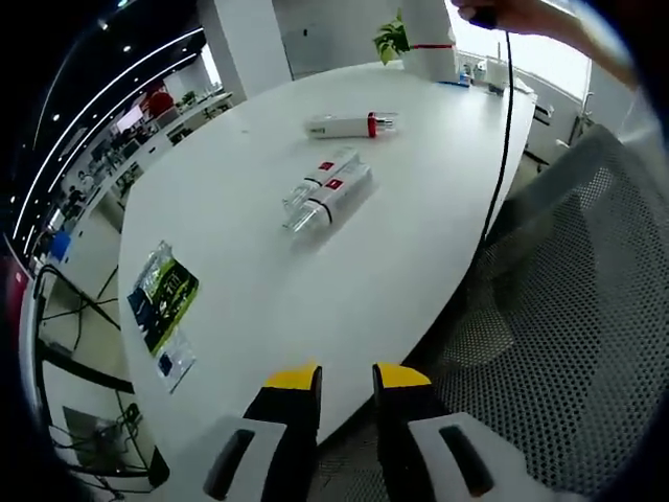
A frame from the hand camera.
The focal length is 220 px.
depth excess of pixel (222,322) over pixel (370,389): 45 millimeters
pixel (222,322)–the white table at (240,282) distance: 45 millimeters
camera range to pixel (471,198): 224 millimeters
nearer item, pixel (324,365) vs the white table at (240,282): Pixel (324,365)
